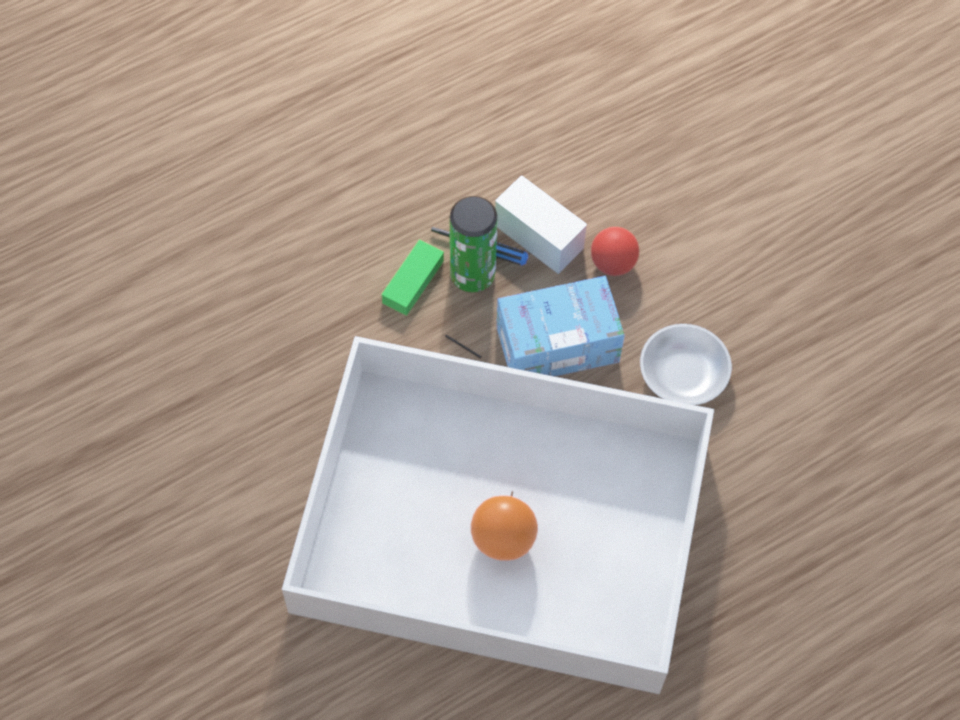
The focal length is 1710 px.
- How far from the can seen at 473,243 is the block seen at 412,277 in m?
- 0.12 m
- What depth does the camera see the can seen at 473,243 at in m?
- 1.89 m
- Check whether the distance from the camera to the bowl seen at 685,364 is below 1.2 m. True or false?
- false
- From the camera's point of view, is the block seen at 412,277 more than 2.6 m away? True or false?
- false
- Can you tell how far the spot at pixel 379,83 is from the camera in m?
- 2.13 m
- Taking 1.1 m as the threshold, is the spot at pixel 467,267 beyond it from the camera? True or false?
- true
